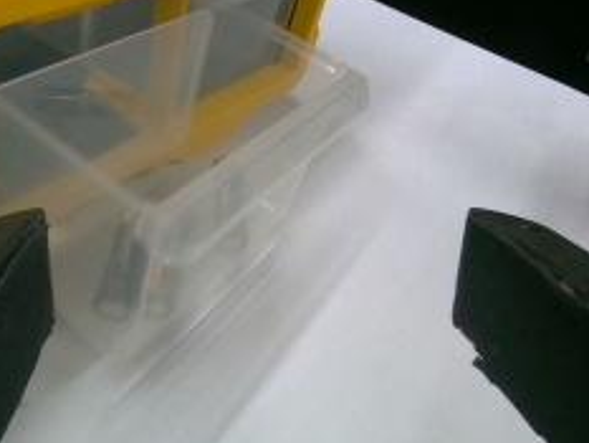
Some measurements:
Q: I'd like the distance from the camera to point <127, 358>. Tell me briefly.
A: 213 mm or so.
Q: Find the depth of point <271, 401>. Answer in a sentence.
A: The depth is 223 mm.
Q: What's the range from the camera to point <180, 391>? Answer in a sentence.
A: I'd say 212 mm.
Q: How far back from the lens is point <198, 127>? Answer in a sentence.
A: Point <198, 127> sits about 286 mm away.
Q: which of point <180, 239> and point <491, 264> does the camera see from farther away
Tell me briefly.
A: Point <180, 239>, I'd say.
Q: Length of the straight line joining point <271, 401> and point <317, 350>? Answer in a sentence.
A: That's roughly 34 mm.
